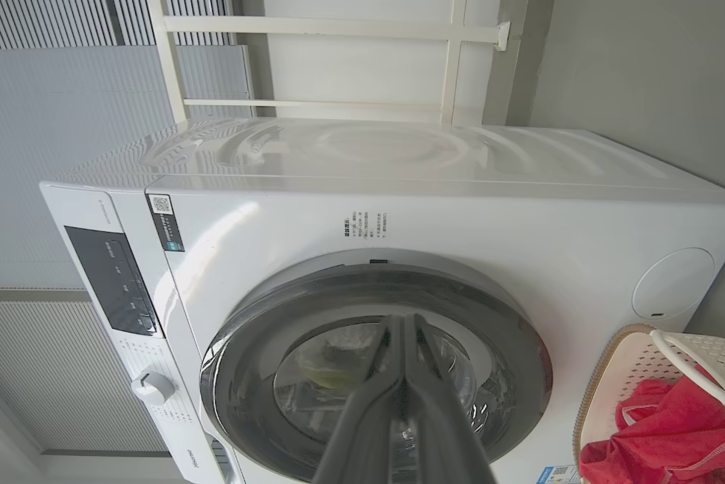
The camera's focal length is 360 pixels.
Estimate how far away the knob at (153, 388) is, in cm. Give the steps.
Physical span ≈ 5.2 cm
Endpoints: (139, 374), (165, 400)
Span in pixels = √((165 - 139)² + (400 - 374)²) = 37 px
Depth = focal length × physical span / span in pixels = 360 × 5.2 / 37 = 50.6 cm
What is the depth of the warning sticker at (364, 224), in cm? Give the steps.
Physical span ≈ 4.5 cm
Endpoints: (343, 224), (387, 224)
Span in pixels = 387 - 343 = 44 px
Depth = focal length × physical span / span in pixels = 360 × 4.5 / 44 = 36.8 cm
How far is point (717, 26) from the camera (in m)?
0.42
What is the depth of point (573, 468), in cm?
63.6
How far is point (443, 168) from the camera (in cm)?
44.1
